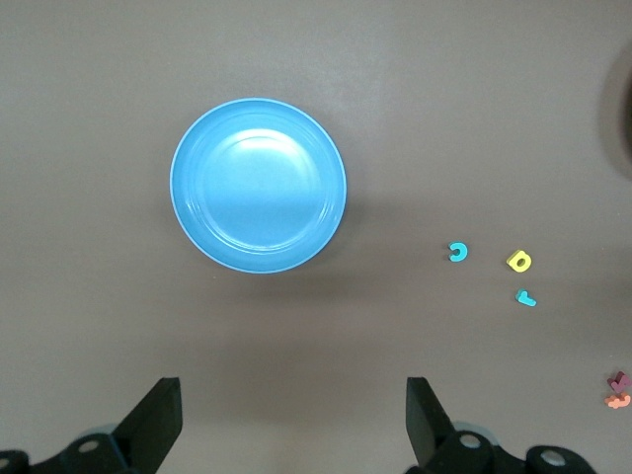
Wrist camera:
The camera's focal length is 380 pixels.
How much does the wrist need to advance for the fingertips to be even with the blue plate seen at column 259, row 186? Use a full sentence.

The forward offset of the blue plate seen at column 259, row 186 from the gripper's fingertips along the tool axis is 0.298 metres.

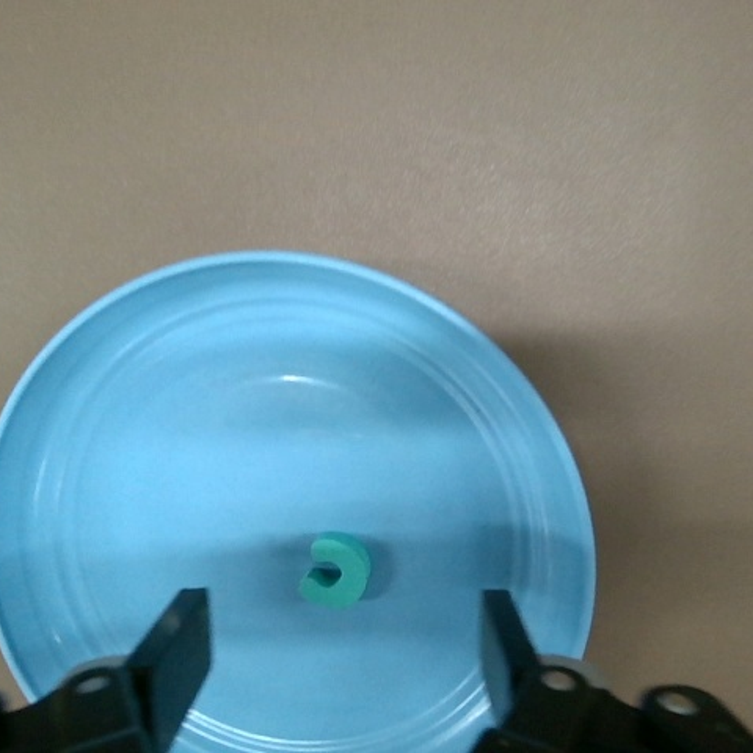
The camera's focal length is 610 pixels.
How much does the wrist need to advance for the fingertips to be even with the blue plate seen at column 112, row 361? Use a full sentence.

The forward offset of the blue plate seen at column 112, row 361 from the gripper's fingertips along the tool axis is 0.042 metres.

